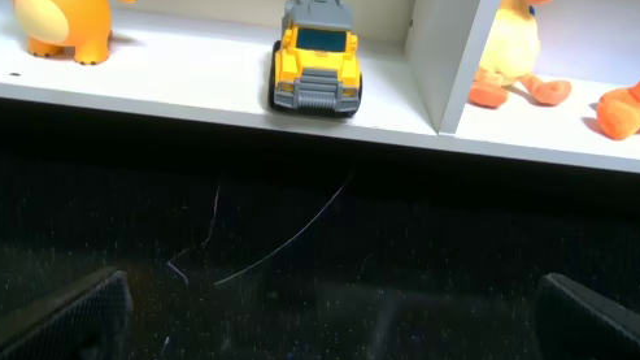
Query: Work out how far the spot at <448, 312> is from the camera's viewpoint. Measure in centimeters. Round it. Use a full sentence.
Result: The camera sees the spot at <448, 312> at a depth of 29 cm.
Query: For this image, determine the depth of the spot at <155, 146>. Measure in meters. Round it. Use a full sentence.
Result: The spot at <155, 146> is at a depth of 0.40 m.
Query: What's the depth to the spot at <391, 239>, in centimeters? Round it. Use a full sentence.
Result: Seen from the camera, the spot at <391, 239> lies at a depth of 34 cm.
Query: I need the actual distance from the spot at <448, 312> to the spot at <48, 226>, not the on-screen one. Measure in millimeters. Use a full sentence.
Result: The Euclidean distance from the spot at <448, 312> to the spot at <48, 226> measures 292 mm.
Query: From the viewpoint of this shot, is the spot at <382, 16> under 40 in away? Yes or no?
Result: Yes
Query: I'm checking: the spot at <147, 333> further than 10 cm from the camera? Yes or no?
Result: Yes
